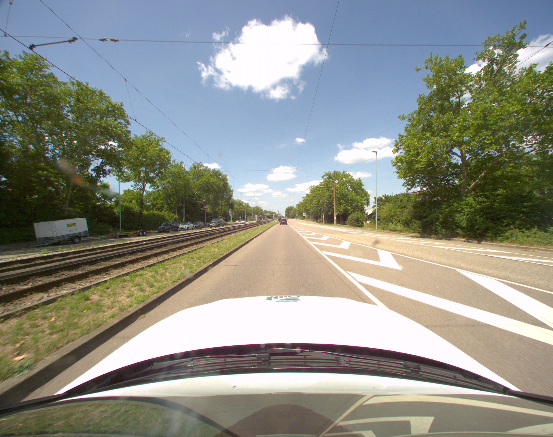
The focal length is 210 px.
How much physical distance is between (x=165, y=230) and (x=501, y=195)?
35.4 m

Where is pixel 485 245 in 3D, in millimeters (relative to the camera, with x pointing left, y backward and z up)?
(-12286, -12381, -1658)

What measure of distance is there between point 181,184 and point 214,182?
14.5 metres

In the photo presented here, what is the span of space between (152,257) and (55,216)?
21.1m

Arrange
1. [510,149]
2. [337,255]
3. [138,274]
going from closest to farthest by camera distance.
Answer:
1. [138,274]
2. [337,255]
3. [510,149]

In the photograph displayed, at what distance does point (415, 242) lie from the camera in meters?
13.6

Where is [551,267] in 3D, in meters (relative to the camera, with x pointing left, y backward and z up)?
(-8.60, -6.56, -1.57)

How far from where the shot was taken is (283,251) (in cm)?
955

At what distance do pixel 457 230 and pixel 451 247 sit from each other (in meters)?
4.83

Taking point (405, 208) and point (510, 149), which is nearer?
point (510, 149)

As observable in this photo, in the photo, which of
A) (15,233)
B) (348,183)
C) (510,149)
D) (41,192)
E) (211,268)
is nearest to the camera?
(211,268)

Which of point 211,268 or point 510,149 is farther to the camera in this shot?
point 510,149

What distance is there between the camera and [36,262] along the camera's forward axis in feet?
27.0

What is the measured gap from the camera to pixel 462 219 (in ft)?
47.9

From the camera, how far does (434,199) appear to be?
18403 mm

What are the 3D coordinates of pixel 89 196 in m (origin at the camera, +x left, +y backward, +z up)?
(22.17, -24.01, 2.35)

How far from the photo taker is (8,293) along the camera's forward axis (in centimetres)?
398

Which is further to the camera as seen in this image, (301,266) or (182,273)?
(301,266)

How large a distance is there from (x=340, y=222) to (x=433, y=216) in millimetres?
38744

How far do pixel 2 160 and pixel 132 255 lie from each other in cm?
1643

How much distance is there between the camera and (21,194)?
1727 centimetres

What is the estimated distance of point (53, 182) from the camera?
1852 cm

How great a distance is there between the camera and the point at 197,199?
52.1 metres
